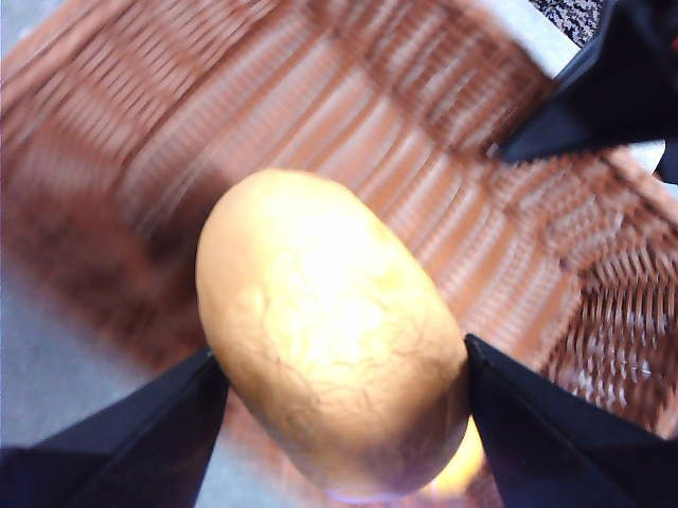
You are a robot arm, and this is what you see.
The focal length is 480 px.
[INFO] extra camera distance point column 582, row 241 compared to point column 378, row 392: 15.4 cm
[INFO] extra camera distance point column 12, row 438 compared to point column 250, row 388: 17.3 cm
[INFO] extra camera distance point column 279, row 428 compared to point column 600, row 459: 2.5 cm
[INFO] estimated depth of point column 295, row 203: 10.5 cm
